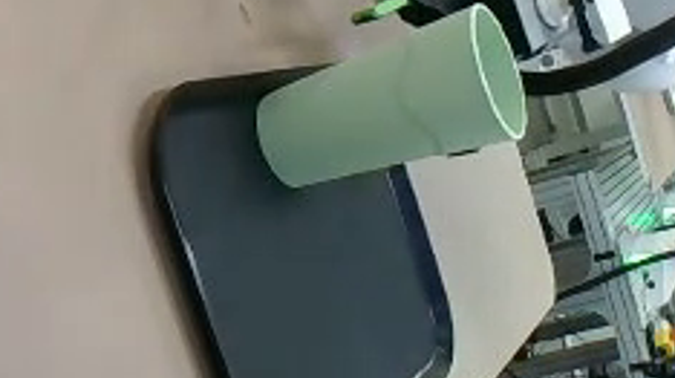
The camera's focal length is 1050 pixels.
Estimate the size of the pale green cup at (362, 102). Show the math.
Real span ≈ 16.9 cm
Opposite edges: (259, 125), (518, 69)
Apparent span = sqrt((518 - 259)^2 + (125 - 69)^2) = 265 px
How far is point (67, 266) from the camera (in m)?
0.47
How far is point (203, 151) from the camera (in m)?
0.60
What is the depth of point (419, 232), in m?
0.86
